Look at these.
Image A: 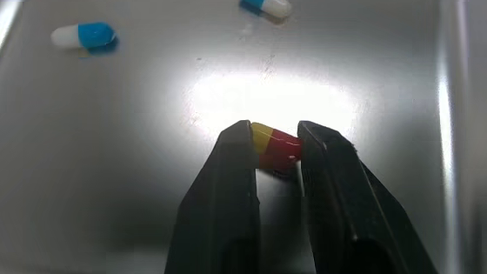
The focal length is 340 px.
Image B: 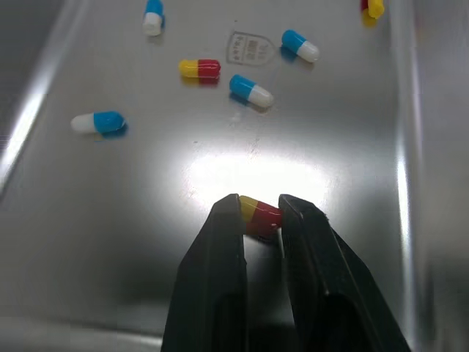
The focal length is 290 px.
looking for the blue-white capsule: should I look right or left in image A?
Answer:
left
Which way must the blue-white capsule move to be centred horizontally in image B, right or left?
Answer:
right
